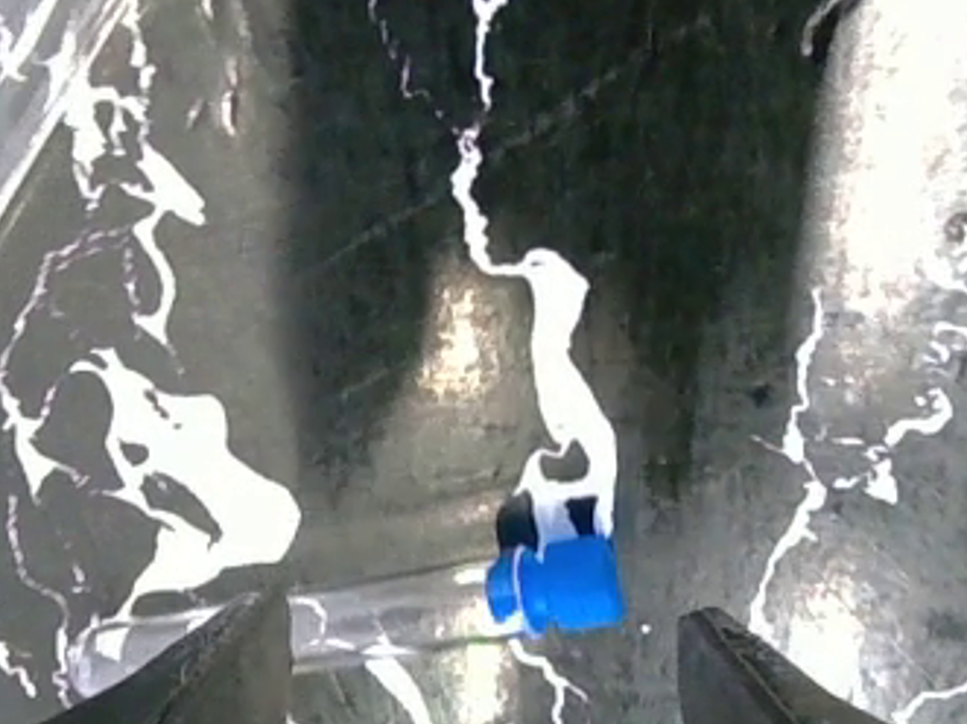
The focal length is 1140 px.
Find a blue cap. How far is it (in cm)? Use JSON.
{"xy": [568, 588], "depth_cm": 15.0}
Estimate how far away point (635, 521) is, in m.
0.159
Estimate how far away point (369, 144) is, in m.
0.129
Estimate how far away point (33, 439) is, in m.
0.160
